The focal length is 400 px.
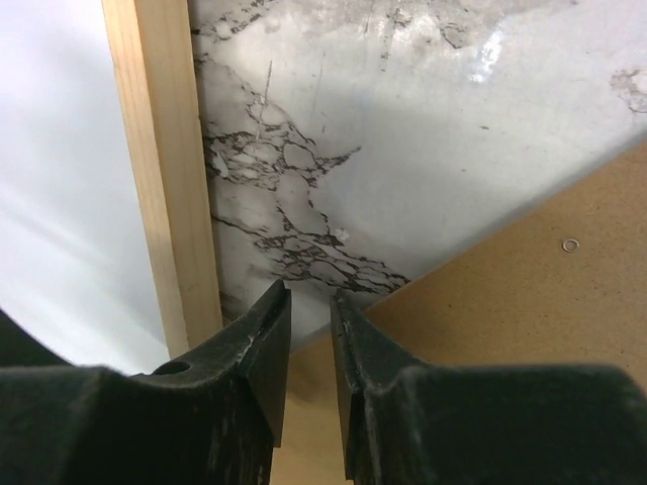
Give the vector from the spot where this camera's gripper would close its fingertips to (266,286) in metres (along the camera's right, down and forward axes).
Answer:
(-0.020, -0.002, 0.019)

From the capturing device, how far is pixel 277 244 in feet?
0.51

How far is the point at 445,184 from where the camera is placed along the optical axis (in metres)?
0.12

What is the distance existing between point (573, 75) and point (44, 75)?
0.686 ft

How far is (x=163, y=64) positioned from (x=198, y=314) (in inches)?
3.81

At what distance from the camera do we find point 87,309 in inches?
9.75

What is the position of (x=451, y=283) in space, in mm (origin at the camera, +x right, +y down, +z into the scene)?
(40, 12, 126)

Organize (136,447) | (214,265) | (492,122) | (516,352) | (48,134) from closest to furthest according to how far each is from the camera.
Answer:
(136,447) → (492,122) → (516,352) → (214,265) → (48,134)

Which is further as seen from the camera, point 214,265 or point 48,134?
point 48,134

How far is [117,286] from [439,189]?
0.19m

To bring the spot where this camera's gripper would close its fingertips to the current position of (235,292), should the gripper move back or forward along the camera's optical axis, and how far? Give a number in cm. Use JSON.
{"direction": "forward", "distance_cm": 2.9}

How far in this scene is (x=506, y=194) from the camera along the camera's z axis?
0.11m

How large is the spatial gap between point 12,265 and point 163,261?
0.20 m

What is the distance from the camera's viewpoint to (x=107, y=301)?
0.23 m

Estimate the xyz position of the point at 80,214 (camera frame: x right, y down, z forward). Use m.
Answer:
(-0.132, -0.016, 0.210)

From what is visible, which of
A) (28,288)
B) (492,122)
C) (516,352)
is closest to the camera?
(492,122)

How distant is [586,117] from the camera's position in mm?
95

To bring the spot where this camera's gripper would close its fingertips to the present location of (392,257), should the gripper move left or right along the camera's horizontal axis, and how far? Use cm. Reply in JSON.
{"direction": "right", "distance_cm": 2.8}

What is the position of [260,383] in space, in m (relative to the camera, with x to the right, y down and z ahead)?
(-0.015, 0.031, 0.090)

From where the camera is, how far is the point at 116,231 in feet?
0.66

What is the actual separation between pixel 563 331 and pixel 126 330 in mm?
226

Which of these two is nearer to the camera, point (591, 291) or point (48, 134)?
point (591, 291)

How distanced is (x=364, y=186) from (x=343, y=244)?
2.3 cm

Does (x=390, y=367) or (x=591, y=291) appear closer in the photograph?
(x=390, y=367)

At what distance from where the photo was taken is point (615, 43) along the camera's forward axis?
0.09 meters

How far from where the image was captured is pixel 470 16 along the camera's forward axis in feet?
0.32

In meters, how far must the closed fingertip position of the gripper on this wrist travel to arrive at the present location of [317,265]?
0.01
